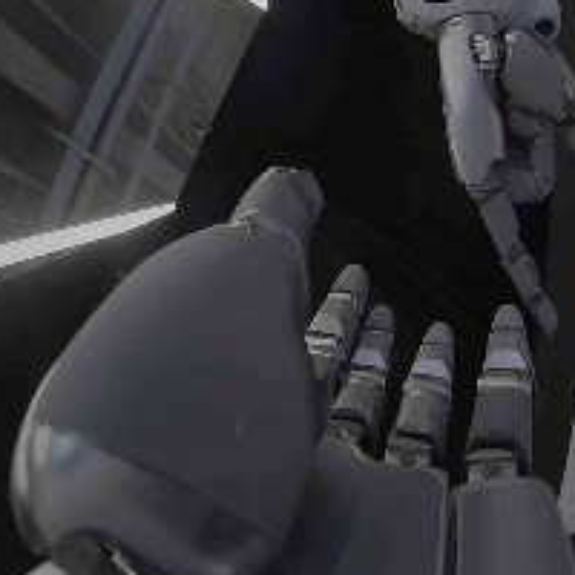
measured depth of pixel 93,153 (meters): 2.2
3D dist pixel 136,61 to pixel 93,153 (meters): 0.6
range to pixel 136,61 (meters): 2.2
